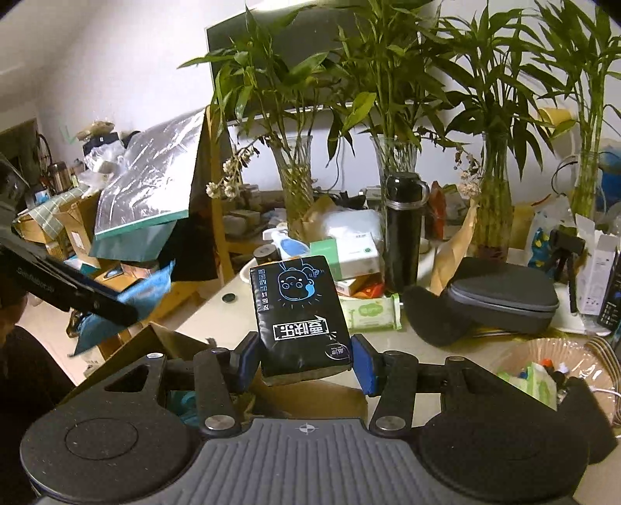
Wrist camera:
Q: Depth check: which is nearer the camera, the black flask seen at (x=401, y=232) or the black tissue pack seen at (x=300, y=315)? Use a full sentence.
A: Of the black tissue pack seen at (x=300, y=315) and the black flask seen at (x=401, y=232), the one nearer the lens is the black tissue pack.
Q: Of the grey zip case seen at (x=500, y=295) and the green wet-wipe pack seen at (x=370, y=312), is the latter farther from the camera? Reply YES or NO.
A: YES
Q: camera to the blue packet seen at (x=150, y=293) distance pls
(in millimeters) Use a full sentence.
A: Along the camera's viewing axis, the blue packet seen at (x=150, y=293) is 224 mm out.
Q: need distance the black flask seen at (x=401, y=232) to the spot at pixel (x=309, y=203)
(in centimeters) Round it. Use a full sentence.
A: The real-world distance between the black flask seen at (x=401, y=232) and the spot at pixel (x=309, y=203) is approximately 32 cm.
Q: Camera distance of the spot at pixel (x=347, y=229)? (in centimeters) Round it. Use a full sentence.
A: Along the camera's viewing axis, the spot at pixel (x=347, y=229) is 66 cm out.
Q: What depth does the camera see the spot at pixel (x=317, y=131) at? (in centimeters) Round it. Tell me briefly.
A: The depth of the spot at pixel (x=317, y=131) is 116 cm.
